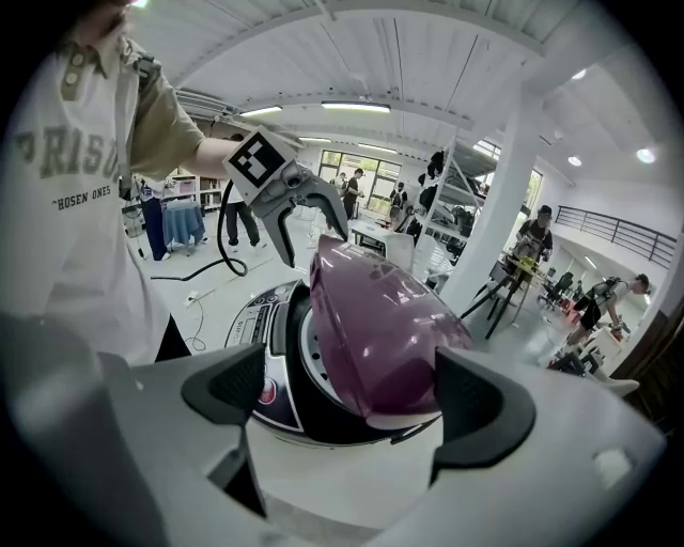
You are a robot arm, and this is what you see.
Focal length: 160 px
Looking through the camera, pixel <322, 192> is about 23 cm away.
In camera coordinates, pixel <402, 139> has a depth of 345 cm.
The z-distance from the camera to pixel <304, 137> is 430 cm.
